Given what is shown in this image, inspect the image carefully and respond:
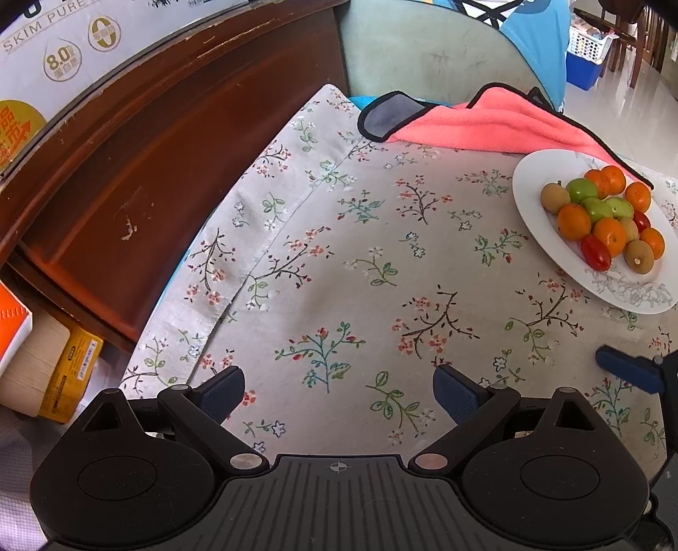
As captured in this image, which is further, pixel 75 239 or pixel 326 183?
pixel 326 183

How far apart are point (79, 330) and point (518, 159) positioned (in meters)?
0.527

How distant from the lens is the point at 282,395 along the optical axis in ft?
0.629

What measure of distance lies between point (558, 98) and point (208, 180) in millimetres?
442

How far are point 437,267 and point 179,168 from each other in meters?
0.211

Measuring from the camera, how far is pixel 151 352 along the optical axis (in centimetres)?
19.8

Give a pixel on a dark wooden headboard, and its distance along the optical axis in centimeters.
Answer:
[140, 170], 17.8 centimeters

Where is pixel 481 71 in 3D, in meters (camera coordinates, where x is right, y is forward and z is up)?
(0.185, 0.310, 0.291)

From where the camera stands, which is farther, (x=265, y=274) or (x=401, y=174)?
(x=401, y=174)

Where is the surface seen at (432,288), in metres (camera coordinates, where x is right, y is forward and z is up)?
(0.064, 0.214, 0.004)

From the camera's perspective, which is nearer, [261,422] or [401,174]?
[261,422]

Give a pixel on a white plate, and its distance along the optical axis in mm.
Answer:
(535, 225), 214 mm

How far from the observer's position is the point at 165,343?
203 mm

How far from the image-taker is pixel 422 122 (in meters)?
0.284

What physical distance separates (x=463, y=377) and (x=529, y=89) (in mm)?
397

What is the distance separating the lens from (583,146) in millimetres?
259

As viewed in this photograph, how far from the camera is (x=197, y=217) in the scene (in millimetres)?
242

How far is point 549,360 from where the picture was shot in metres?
0.172

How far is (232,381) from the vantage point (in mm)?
125
